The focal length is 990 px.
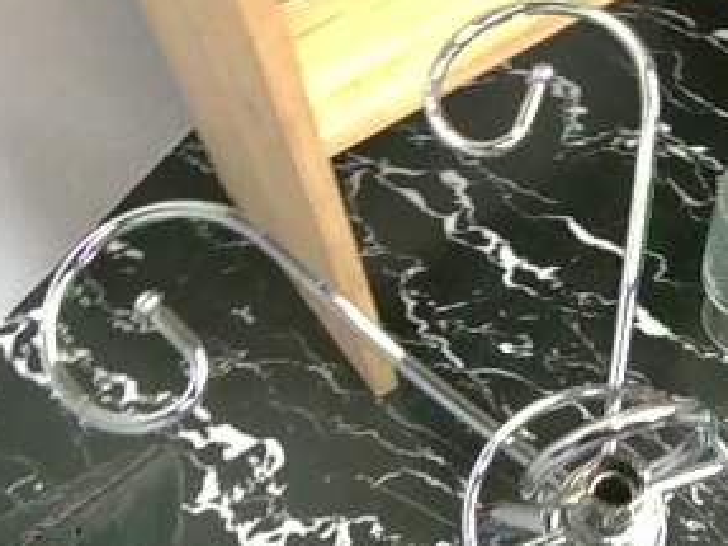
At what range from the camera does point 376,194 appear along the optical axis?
0.659 metres

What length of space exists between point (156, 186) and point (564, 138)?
0.278m

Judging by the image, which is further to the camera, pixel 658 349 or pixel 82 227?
pixel 82 227

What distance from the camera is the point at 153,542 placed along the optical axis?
0.140m

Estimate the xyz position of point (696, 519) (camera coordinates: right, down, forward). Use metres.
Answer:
(0.176, 0.130, 0.499)

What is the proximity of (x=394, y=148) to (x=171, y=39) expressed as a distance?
0.654 ft

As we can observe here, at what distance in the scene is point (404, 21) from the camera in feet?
1.418

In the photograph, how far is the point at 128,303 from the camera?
644mm

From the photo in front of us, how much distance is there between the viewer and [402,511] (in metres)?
0.533

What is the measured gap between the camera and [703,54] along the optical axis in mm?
680

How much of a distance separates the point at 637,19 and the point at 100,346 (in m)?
0.433

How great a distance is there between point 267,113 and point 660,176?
12.81 inches

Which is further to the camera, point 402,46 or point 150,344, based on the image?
point 150,344

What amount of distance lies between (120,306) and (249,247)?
0.088 metres

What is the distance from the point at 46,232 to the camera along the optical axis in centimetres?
65.3

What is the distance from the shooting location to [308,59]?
16.82 inches

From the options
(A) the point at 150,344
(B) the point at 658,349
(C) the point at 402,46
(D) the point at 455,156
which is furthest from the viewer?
(D) the point at 455,156

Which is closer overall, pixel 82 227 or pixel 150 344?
pixel 150 344

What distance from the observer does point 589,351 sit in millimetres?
567

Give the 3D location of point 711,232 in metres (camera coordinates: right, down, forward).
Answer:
(0.179, -0.021, 0.495)

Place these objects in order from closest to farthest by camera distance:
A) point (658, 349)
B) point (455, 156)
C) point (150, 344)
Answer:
point (658, 349)
point (150, 344)
point (455, 156)

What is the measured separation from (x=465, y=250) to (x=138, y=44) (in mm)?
239

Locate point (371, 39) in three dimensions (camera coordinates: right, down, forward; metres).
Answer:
(0.004, -0.098, 0.429)
